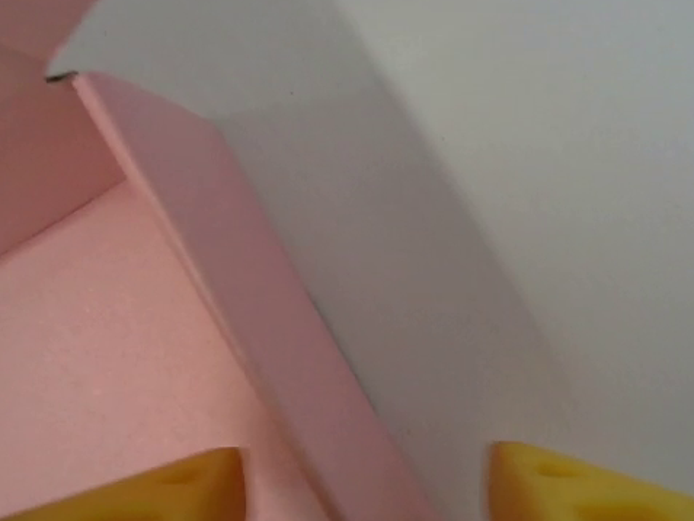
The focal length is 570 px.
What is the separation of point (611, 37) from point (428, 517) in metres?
0.091

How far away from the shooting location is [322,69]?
4.02 inches

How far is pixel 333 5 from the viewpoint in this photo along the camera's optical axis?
0.330ft

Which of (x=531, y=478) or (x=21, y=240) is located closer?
(x=531, y=478)

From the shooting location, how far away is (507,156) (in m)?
0.100

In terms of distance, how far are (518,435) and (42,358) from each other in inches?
3.64

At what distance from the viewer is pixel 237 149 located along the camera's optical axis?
0.106 metres

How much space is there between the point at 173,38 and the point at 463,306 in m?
0.073

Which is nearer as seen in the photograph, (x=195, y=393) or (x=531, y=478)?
(x=531, y=478)

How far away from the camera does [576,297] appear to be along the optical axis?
0.101 meters

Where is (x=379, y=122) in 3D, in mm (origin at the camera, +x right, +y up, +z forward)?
(6, 25, 102)

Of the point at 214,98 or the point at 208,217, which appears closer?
the point at 208,217

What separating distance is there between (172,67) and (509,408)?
3.49 inches

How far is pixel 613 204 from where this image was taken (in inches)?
3.86

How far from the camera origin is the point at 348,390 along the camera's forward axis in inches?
3.80

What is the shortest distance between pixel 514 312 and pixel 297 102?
0.055 meters

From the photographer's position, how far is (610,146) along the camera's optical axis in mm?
97

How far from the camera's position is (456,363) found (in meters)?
0.105

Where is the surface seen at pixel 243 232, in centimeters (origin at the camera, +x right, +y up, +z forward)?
(-1.6, 0.4, 8.8)

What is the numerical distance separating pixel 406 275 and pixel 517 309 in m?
0.021

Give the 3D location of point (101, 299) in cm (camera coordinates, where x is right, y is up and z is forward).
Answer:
(-4.7, -0.7, 10.9)
